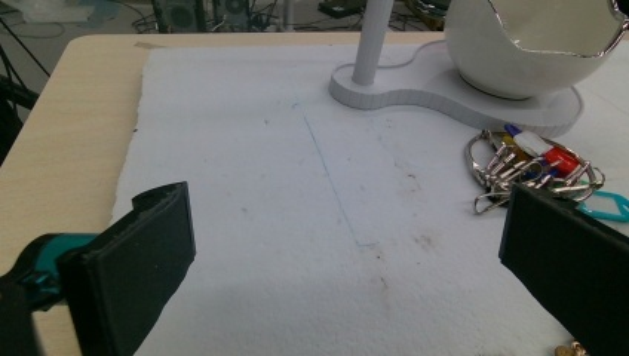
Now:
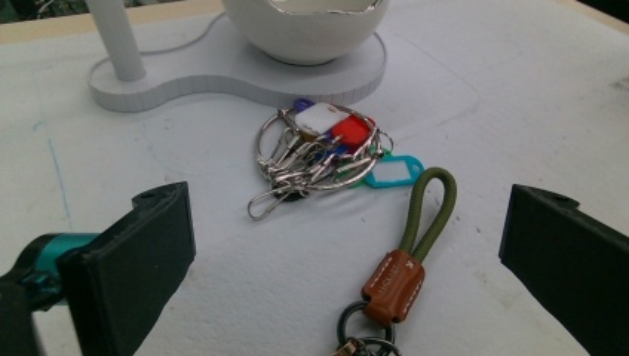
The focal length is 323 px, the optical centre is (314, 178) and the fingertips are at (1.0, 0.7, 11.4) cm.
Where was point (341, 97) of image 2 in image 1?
[542, 130]
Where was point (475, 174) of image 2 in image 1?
out of view
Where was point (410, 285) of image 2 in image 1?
out of view
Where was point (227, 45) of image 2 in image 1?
[429, 71]
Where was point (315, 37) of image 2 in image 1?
[528, 74]
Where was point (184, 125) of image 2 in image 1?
[403, 127]
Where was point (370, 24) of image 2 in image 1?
[584, 70]
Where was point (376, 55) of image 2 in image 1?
[570, 101]
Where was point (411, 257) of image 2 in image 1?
out of view
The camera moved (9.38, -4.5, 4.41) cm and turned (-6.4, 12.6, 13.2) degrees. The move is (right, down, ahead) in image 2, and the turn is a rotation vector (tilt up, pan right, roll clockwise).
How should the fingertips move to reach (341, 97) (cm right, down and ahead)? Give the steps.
Same point in image 1: (542, 130)
Lens distortion: small
Without the rotation = (542, 130) rotated by (6.4, -12.6, -13.2) degrees = (435, 61)
Shift in x = 435 - 341 = 94 px
Pixels from centre = 435 - 314 = 121 px
Depth = (focal length · move right - pixels from centre · move ahead) / shift = (323 · 9.38 - 121 · 4.41) / 94 = (3029.74 - 533.61) / 94 = 2496.13 / 94 = 26.6 cm
Right of the camera = (x - centre x) · depth / focal length = (341 - 314) · 26.6 / 323 = 2.2 cm
Down from the camera = (y - centre y) · depth / focal length = (97 - 178) · 26.6 / 323 = -6.7 cm
Offset = (right, down, depth) - fingertips = (2.2, -6.7, 26.6) - (1.0, 0.7, 11.4) = (1.2, -7.4, 15.2) cm
Would the fingertips close on that exact spot? no
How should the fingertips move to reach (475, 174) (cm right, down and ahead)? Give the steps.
Same point in image 1: out of view, so can't triangulate
Depth by eye ≈ 23.6 cm
Right of the camera = (x - centre x) · depth / focal length = (475 - 314) · 23.6 / 323 = 11.8 cm
Down from the camera = (y - centre y) · depth / focal length = (174 - 178) · 23.6 / 323 = -0.3 cm
Offset = (right, down, depth) - fingertips = (11.8, -0.3, 23.6) - (1.0, 0.7, 11.4) = (10.8, -1.0, 12.2) cm
Would the fingertips close on that exact spot? no
